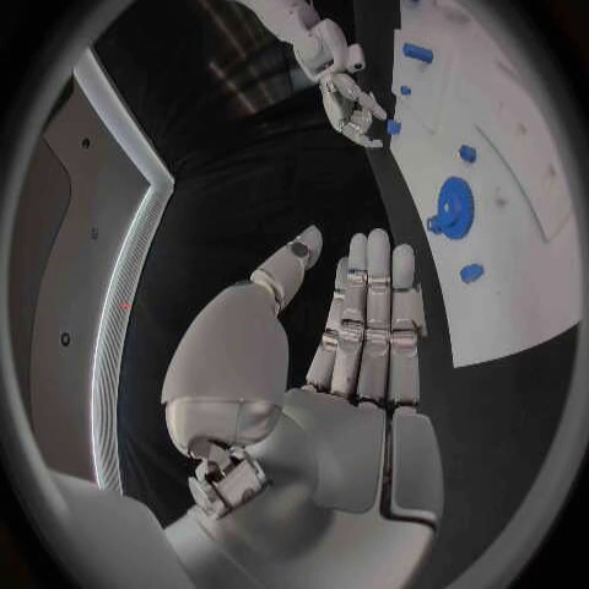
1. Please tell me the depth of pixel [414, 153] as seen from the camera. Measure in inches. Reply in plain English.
In camera coordinates, pixel [414, 153] has a depth of 8in.
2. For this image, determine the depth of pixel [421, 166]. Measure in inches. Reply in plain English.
The z-distance from the camera to pixel [421, 166] is 8in.
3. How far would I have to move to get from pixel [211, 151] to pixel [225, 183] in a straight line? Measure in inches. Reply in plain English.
The vector from pixel [211, 151] to pixel [225, 183] has a length of 20in.
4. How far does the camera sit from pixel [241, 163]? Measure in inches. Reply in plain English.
In camera coordinates, pixel [241, 163] has a depth of 43in.
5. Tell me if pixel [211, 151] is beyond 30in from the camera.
yes
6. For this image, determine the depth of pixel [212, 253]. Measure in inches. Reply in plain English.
Measured from the camera, pixel [212, 253] is 35in away.
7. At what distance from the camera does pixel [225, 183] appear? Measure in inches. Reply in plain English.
Pixel [225, 183] is at a depth of 42in.
